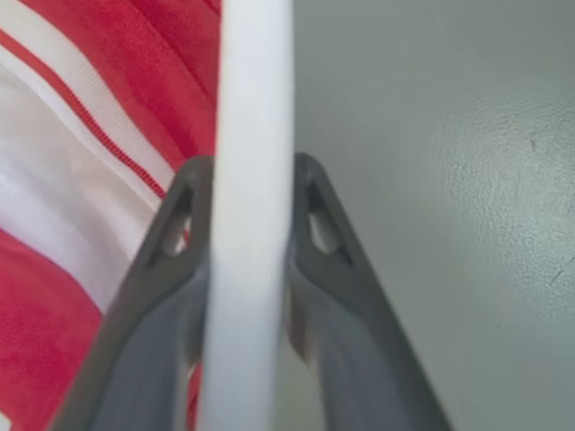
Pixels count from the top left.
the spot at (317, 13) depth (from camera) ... 0.361 metres
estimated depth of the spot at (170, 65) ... 0.181 metres
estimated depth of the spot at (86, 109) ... 0.175 metres
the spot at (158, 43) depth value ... 0.183 metres
